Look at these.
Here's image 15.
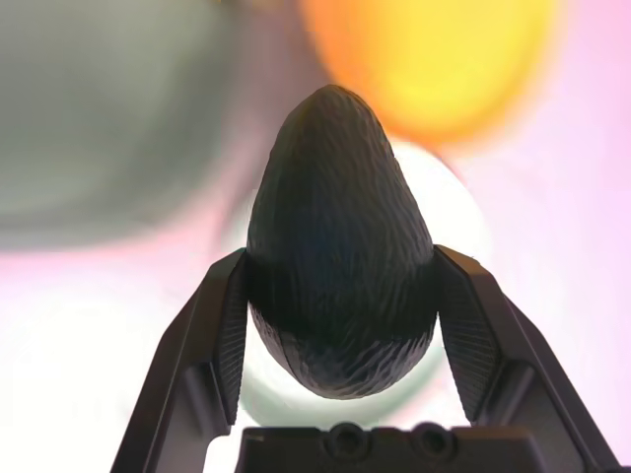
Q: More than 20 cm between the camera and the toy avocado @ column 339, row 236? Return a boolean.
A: False
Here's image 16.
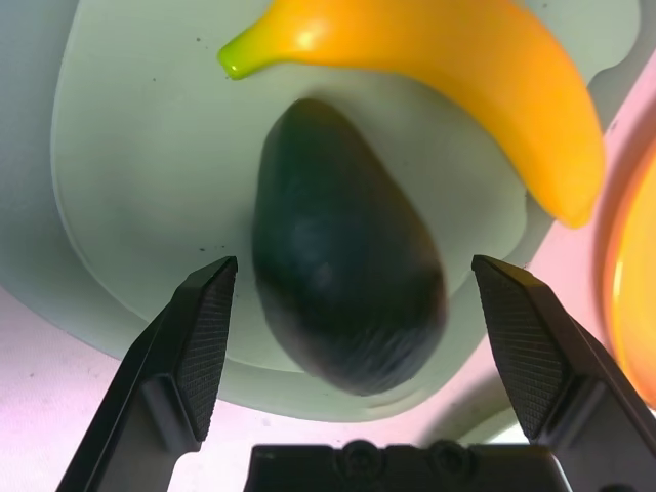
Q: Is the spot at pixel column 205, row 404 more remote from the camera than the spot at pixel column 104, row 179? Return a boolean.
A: False
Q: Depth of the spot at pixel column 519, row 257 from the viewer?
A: Approximately 17.8 cm
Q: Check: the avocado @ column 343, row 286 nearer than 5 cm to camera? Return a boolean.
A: False
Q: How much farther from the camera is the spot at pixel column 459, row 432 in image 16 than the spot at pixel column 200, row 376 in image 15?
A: 11.3 cm
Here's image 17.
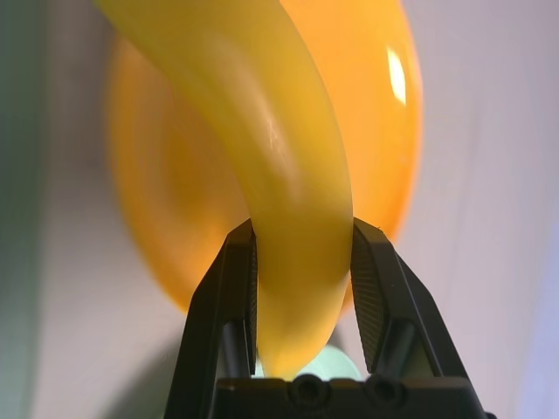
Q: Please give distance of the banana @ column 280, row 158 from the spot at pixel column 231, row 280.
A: Approximately 3.4 cm
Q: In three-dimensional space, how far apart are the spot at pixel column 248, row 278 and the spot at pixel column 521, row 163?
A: Approximately 37.5 cm
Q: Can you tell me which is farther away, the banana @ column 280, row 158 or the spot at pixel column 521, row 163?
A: The spot at pixel column 521, row 163
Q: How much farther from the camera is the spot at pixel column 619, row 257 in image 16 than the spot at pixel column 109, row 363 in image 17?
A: 5.5 cm
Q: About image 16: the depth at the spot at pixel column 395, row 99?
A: Approximately 15.1 cm
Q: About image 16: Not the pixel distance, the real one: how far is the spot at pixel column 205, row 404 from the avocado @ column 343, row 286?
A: Approximately 4.3 cm
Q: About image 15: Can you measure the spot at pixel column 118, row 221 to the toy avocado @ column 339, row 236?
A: Approximately 13.7 cm
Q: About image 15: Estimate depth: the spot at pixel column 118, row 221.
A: Approximately 19.0 cm
